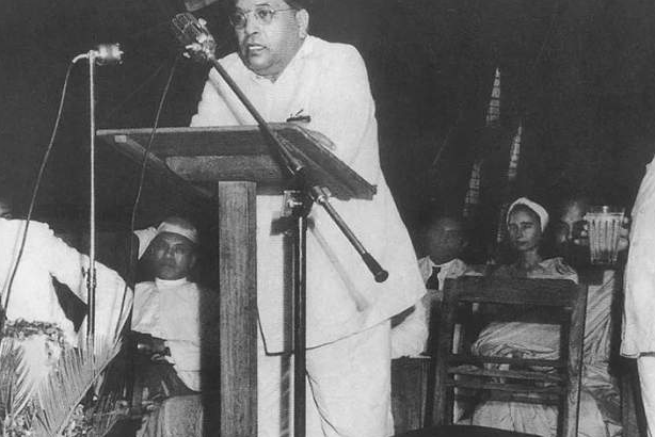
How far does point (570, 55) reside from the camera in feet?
10.7

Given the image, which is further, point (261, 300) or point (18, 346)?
point (18, 346)

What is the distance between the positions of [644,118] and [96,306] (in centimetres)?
229

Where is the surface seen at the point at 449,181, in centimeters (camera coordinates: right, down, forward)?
(50, -15, 366)

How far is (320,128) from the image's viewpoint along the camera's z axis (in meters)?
2.84

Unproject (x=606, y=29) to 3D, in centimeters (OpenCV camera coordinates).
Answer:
(99, -67, 319)

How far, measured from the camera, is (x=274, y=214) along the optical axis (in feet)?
9.39

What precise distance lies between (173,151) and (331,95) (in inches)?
35.0

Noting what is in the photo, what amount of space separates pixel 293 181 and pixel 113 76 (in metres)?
2.20

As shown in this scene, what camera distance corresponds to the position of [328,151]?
6.39 ft

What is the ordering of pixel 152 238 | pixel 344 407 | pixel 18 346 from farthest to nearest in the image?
pixel 152 238, pixel 18 346, pixel 344 407

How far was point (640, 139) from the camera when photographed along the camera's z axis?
10.2 feet

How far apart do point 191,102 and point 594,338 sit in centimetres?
197

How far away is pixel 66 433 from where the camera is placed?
2.70 meters

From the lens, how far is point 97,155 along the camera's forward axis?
13.2 ft

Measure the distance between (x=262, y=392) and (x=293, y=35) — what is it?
3.91ft

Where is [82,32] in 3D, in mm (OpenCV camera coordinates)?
(-1047, -796, 3791)

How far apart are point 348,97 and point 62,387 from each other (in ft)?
4.23

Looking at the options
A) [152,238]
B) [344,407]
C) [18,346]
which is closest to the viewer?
[344,407]

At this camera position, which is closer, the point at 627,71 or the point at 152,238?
the point at 627,71

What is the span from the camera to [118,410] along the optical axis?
9.68 ft

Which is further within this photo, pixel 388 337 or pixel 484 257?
pixel 484 257

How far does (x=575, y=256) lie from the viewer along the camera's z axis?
11.5 feet
